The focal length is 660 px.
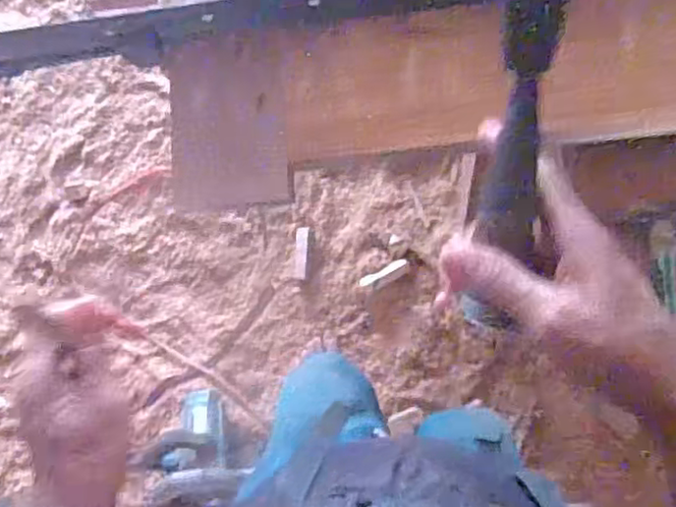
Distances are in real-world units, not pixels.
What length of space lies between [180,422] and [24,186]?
2.114 ft

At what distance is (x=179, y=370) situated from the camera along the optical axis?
1.375 m

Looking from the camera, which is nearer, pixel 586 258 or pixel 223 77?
pixel 586 258

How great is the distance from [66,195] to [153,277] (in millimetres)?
280

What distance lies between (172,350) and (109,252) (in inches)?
10.05

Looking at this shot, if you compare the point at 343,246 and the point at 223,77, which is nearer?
the point at 223,77

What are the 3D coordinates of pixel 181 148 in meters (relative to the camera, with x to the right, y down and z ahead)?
(-0.146, -0.097, 0.610)

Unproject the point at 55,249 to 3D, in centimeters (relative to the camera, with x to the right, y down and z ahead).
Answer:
(-62.1, -1.0, 142.7)

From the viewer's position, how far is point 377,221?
132.6cm

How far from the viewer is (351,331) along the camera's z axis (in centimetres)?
133.0

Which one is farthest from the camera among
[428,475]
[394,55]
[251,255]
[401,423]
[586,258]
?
[251,255]

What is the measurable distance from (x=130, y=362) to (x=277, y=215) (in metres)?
0.444

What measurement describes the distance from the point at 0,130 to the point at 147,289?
0.513 m

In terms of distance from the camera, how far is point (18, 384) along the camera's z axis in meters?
1.433

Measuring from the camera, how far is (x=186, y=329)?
4.540 ft

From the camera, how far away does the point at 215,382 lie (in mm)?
1349

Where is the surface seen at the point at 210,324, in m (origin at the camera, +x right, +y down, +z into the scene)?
(-0.266, 0.149, 1.375)

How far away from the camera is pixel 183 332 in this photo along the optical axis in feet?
4.540

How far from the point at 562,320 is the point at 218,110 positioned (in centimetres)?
38.4

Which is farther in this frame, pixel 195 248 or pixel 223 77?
pixel 195 248

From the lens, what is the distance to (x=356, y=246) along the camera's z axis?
133.1cm

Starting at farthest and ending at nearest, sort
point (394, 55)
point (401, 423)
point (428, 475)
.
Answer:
point (401, 423) > point (394, 55) > point (428, 475)

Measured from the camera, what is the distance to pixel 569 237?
0.351 metres
